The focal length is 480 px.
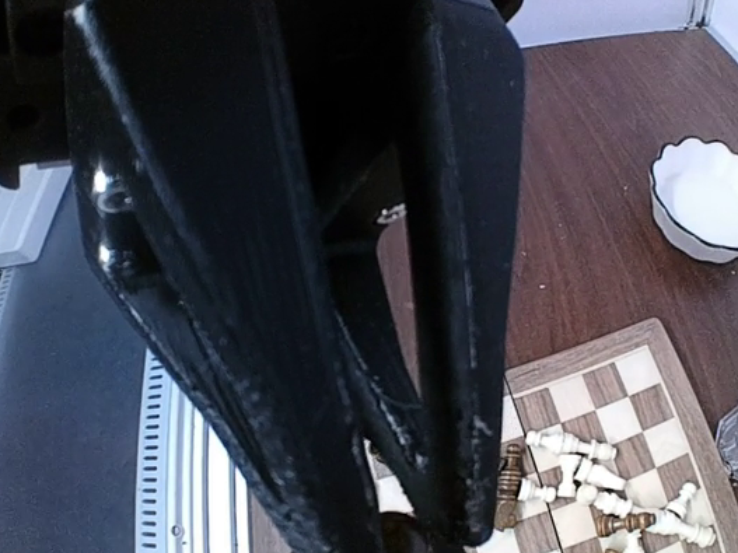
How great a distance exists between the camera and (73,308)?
1.801ft

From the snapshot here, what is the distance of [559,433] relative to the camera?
1.040 ft

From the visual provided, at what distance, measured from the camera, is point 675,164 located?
41.3 centimetres

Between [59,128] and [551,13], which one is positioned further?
[551,13]

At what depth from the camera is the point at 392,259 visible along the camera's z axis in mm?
469

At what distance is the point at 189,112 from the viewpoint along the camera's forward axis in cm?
4.0

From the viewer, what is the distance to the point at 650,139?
0.466m

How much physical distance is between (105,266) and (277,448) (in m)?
0.043

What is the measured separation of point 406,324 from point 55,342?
46.0 centimetres

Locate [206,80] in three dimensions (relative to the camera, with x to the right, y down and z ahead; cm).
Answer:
(-1.5, -1.8, 4.0)

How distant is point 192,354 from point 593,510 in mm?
331

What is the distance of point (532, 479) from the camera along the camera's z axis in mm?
314

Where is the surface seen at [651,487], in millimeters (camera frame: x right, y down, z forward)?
(209, 156, 285)

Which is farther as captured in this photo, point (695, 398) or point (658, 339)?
point (658, 339)

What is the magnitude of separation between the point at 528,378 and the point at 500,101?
1.077 feet

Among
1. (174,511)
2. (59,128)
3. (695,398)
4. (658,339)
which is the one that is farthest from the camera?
(174,511)

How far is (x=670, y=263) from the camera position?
0.392 meters

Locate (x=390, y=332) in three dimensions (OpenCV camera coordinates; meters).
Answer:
(0.004, 0.010, 0.088)

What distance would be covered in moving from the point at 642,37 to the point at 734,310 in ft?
1.442

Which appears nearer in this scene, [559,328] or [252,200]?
[252,200]

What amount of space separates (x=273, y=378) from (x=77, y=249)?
2.293ft

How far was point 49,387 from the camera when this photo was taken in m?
0.495

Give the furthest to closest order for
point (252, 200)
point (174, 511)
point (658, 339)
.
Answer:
1. point (174, 511)
2. point (658, 339)
3. point (252, 200)
